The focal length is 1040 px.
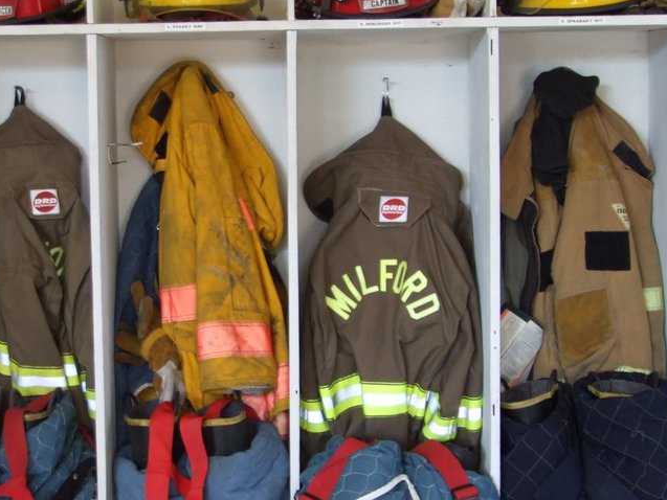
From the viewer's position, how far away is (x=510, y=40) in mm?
2775

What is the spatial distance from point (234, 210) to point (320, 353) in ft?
1.37

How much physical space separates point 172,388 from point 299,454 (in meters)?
0.36

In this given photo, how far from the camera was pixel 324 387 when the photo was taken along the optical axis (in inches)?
103

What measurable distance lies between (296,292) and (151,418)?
0.46m

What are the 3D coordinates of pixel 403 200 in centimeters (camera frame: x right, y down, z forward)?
(17, -12, 264)

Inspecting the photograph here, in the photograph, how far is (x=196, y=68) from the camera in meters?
2.66

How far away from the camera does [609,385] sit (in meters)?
2.63

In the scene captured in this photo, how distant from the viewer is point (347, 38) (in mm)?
2713

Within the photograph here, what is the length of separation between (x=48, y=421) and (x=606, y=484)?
1.34 meters

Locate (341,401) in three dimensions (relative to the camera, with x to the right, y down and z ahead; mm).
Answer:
(20, 378, 2605)

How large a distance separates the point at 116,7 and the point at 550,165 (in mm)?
1196

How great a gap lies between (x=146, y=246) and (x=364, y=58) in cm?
76

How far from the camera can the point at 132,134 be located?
271 cm

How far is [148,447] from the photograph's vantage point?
8.10 ft

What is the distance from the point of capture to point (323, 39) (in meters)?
2.73

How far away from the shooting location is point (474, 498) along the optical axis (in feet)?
7.97

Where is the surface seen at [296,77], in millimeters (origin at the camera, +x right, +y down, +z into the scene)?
(-94, -436, 2666)
